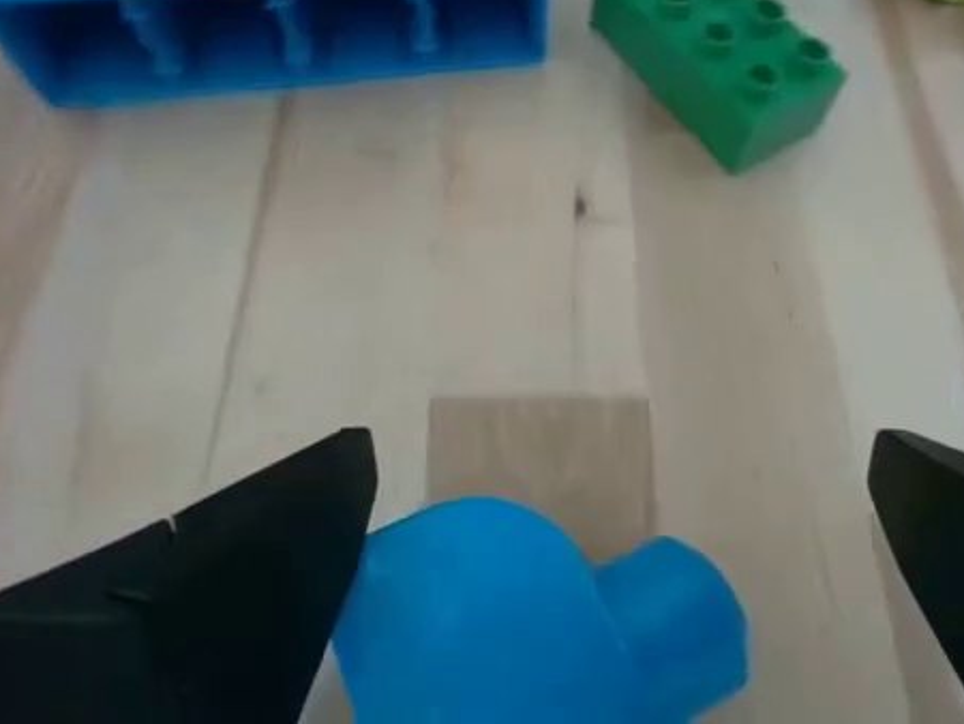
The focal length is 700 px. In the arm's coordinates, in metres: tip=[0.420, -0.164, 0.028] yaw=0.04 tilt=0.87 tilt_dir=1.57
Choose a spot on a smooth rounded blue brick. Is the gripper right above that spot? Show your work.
Smooth rounded blue brick: at (519, 617)
Where the gripper would land: (609, 527)
Offset right in the picture: about -0.017 m
Offset up in the picture: about -0.023 m
Picture right, in the arm's axes = (cos(yaw), sin(yaw)) = (cos(0.04), sin(0.04)) = (0.999, 0.040)
Picture up, in the arm's axes = (-sin(yaw), cos(yaw)) = (-0.040, 0.999)
Move = offset right * picture right + offset up * picture up = -0.017 * (0.999, 0.040) + (-0.023) * (-0.040, 0.999) = (-0.016, -0.024) m
Goal = tip + move = (0.420, -0.164) + (-0.016, -0.024) = (0.404, -0.188) m
Length of the move = sqrt((-0.016)^2 + (-0.024)^2) = 0.029 m
Lined up (within 0.02 m)? 0.029 >= 0.02, so no
